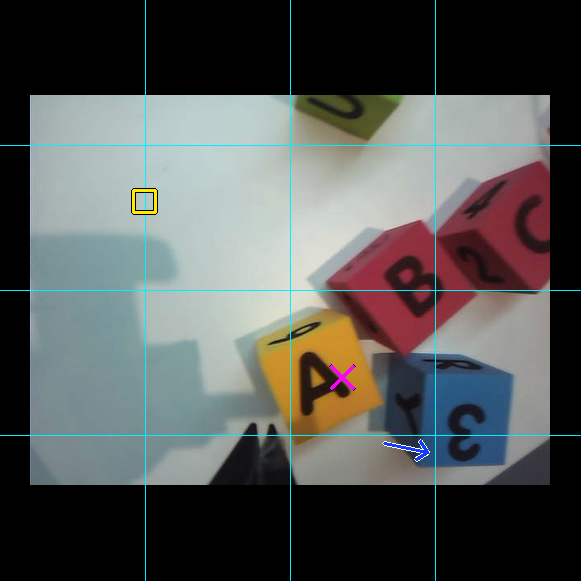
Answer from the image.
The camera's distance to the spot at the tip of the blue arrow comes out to 19.4 cm.
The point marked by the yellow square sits 21.8 cm from the camera.
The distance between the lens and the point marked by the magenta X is 18.6 cm.
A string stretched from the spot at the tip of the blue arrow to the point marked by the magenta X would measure 6.1 cm.
